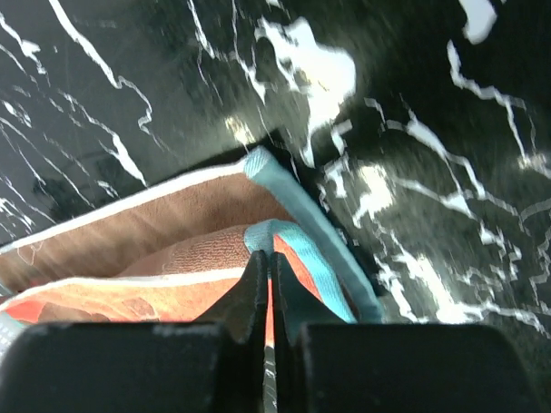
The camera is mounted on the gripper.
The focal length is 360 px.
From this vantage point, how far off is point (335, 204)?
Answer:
16.3 cm
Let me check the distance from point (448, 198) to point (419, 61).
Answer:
5.5 cm
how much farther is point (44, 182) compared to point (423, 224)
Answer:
10.4 cm
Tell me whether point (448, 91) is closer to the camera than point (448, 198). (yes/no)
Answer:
yes
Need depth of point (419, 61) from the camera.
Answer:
11.3 cm
